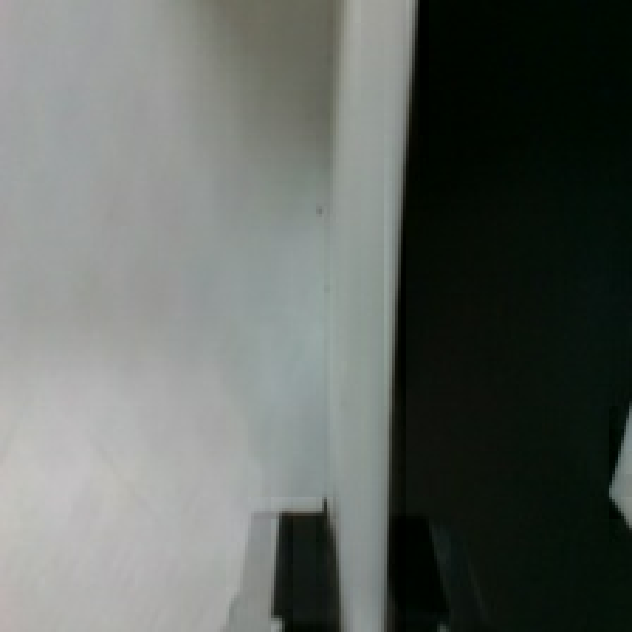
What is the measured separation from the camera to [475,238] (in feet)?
0.310

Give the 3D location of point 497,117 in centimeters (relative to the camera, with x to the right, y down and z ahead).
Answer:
(3.5, -2.2, 8.9)

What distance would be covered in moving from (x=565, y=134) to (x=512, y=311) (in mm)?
23

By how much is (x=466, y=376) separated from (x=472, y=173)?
2.6 centimetres

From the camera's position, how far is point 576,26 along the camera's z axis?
0.087 meters

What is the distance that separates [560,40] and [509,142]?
0.014 meters

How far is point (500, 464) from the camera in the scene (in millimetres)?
108

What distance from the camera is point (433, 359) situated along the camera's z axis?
0.102m

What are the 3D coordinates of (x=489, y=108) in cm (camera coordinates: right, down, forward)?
(3.4, -2.3, 8.9)

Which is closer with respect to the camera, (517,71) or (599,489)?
(517,71)

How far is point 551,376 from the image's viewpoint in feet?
0.340

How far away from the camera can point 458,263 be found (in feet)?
0.313

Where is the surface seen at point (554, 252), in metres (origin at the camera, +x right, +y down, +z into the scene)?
(0.051, -0.007, 0.097)

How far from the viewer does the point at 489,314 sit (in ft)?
0.323

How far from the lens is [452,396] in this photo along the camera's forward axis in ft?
0.336

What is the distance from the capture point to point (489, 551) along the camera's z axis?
0.377 feet

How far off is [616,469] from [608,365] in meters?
0.018

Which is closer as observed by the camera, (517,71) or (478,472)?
(517,71)
